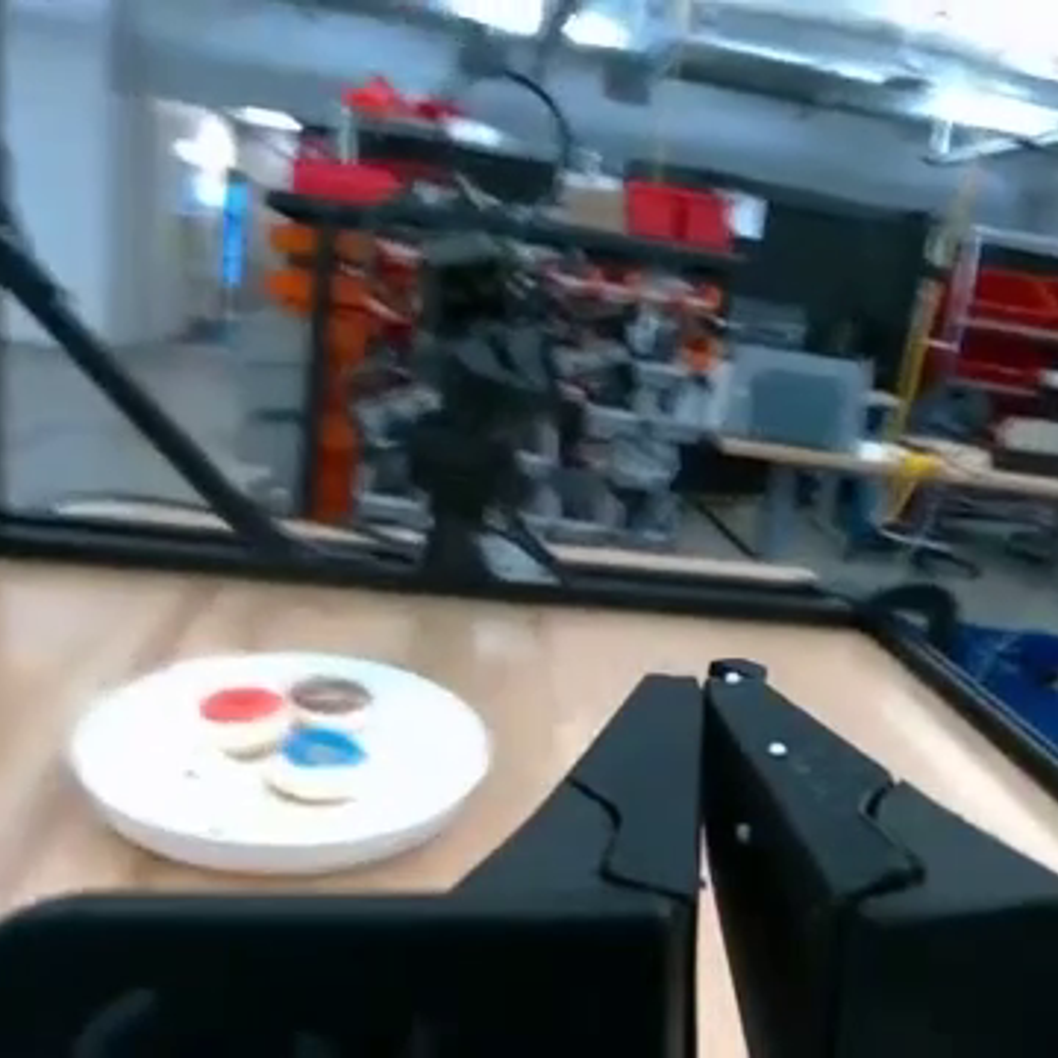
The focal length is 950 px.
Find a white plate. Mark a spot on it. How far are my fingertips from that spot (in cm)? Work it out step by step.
Where the fingertips would meet: at (694, 694), depth ≈ 10.9 cm
White plate: at (286, 818), depth ≈ 42.2 cm
Forward = object depth - fingertip depth = 42.2 - 10.9 = 31.3 cm
Right of the fingertips ≈ -15.1 cm
Down from the fingertips ≈ 10.9 cm
Distance = √(forward² + right² + down²) = √(31.3² + (-15.1)² + 10.9²) = 36.4 cm
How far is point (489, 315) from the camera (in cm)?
59.5
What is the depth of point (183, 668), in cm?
53.0
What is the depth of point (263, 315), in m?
2.682
